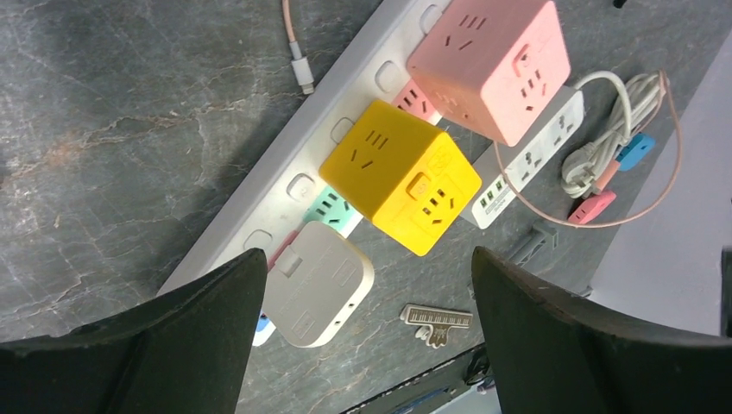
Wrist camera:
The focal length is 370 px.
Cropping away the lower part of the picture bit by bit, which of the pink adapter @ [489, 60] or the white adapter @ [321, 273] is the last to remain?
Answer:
the pink adapter
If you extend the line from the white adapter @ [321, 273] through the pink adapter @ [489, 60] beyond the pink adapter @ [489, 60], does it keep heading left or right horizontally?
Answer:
right
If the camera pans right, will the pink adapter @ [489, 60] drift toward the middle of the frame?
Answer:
yes
